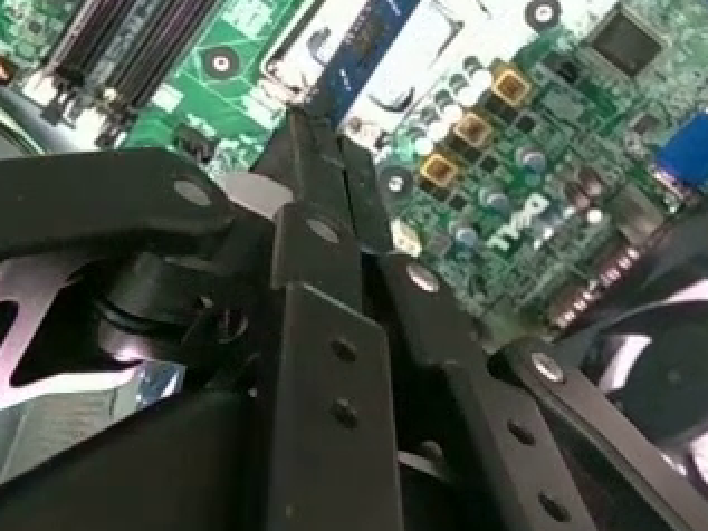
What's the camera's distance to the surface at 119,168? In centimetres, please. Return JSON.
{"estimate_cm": 11.2}
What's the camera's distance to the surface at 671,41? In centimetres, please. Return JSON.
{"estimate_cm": 30.2}
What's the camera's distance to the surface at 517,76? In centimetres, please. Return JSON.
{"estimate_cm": 29.5}
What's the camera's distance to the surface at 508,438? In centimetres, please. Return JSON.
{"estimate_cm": 9.8}
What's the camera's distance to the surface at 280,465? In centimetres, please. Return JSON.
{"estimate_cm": 7.5}
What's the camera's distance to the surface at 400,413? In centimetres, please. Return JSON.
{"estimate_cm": 11.2}
